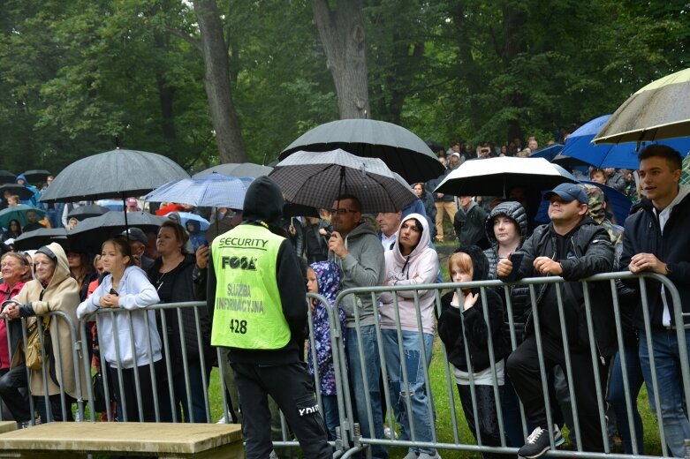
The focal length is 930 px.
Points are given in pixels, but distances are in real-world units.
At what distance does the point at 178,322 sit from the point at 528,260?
2.74 m

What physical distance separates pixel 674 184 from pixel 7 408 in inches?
237

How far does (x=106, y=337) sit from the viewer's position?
732cm

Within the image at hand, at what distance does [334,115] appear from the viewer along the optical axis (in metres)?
25.1

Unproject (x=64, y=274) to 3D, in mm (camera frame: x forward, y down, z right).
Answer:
(7859, 383, -2366)

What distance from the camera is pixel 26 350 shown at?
25.6ft

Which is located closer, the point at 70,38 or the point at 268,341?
the point at 268,341

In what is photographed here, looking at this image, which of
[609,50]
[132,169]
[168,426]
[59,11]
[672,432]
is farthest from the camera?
[59,11]

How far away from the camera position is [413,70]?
27172 millimetres

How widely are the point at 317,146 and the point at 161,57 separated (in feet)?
82.2

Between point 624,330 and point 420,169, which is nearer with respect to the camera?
point 624,330

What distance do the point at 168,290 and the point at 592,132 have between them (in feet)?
12.7

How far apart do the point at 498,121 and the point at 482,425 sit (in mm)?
18227

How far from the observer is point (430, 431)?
255 inches

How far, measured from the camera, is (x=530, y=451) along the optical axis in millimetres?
5727

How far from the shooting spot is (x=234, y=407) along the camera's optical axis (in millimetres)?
7297

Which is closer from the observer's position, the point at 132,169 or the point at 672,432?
the point at 672,432

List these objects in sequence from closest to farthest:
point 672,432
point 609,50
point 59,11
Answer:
1. point 672,432
2. point 609,50
3. point 59,11

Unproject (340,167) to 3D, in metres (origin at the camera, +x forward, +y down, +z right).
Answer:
(7.12, -0.48, -0.03)

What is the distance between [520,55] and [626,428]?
19.1 m

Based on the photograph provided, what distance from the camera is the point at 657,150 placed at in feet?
17.7

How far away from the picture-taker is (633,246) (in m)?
5.54

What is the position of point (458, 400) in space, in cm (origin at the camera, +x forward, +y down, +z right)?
(926, 170, 112)
